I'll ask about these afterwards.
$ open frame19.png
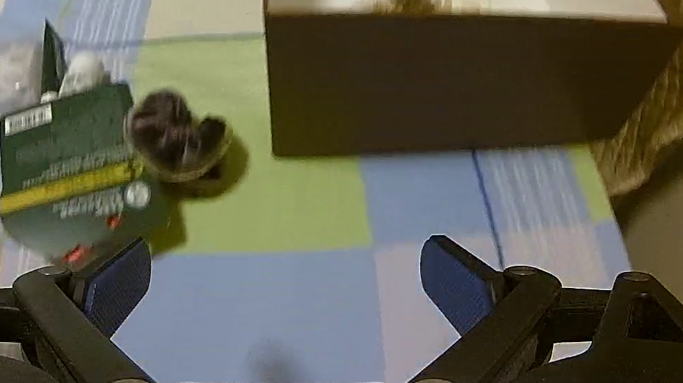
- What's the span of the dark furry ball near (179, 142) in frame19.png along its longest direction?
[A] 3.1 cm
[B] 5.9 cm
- [B]
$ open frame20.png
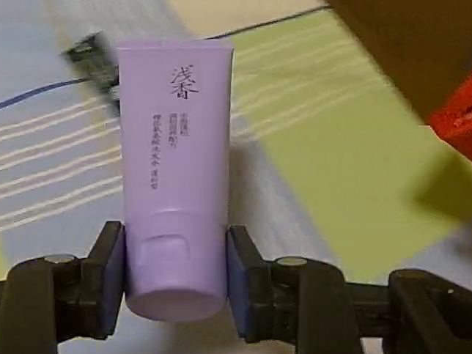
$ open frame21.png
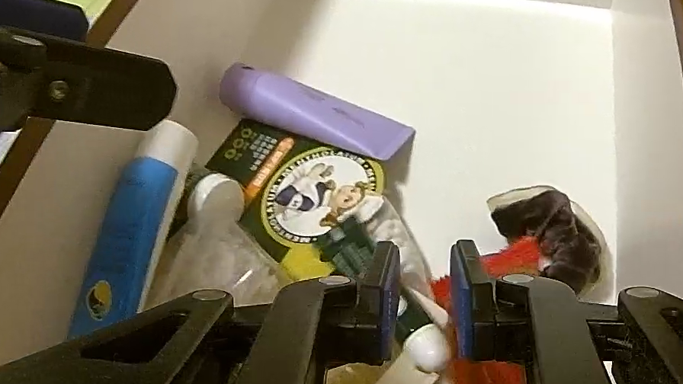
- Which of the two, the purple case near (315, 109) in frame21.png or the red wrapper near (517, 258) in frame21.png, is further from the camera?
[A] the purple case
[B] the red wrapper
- [A]
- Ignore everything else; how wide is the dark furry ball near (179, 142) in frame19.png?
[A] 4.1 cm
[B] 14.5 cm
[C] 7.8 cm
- [A]
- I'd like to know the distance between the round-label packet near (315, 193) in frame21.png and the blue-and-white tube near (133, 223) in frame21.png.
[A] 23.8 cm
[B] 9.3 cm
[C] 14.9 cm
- [B]
